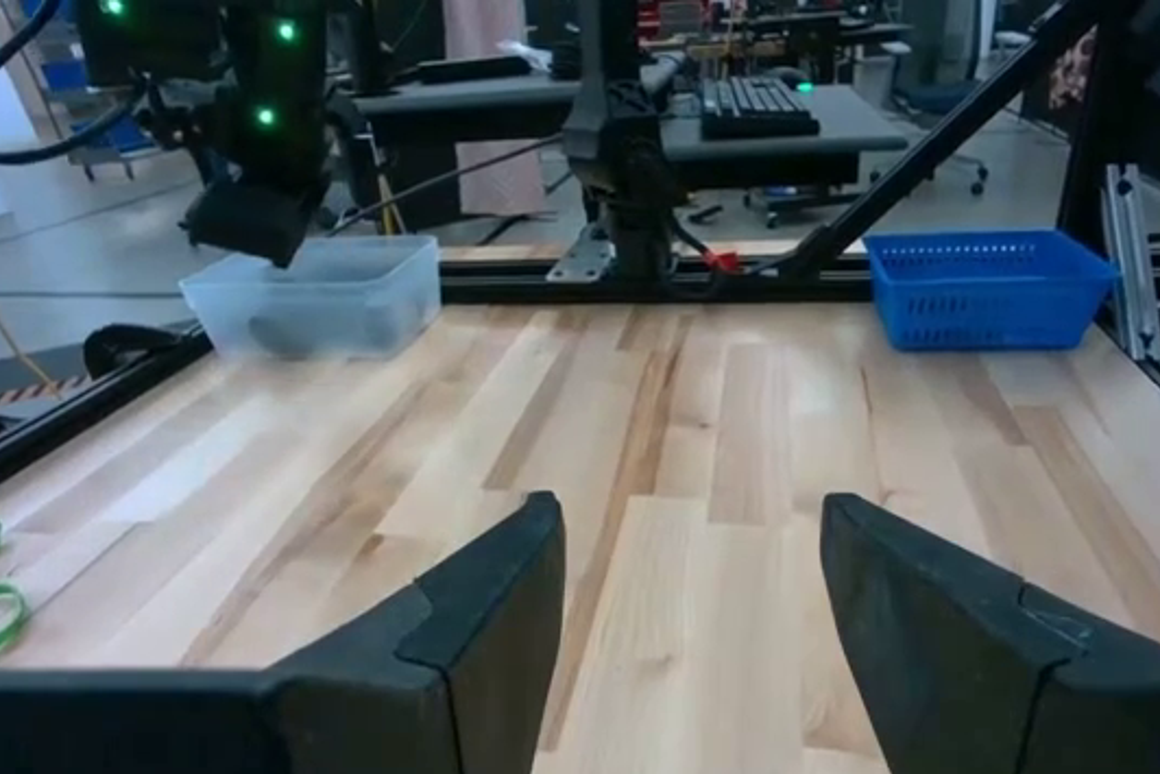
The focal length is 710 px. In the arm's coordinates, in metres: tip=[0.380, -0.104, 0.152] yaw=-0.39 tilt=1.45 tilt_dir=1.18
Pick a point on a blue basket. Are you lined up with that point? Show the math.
Blue basket: pixel (977, 291)
Spot straight below the gripper: below the picture
Offset right in the picture ~ 0.221 m
Offset up in the picture ~ 0.368 m
Picture right, in the arm's axes = (cos(yaw), sin(yaw)) = (cos(-0.39), sin(-0.39)) = (0.925, -0.380)
Picture up, in the arm's axes = (-sin(yaw), cos(yaw)) = (0.380, 0.925)
Move = offset right * picture right + offset up * picture up = 0.221 * (0.925, -0.380) + 0.368 * (0.380, 0.925) = (0.344, 0.256) m
Target = tip + move = (0.380, -0.104) + (0.344, 0.256) = (0.724, 0.152) m
Length of the move = sqrt(0.344**2 + 0.256**2) = 0.429 m
Lined up (within 0.02 m)? 0.429 >= 0.02, so no
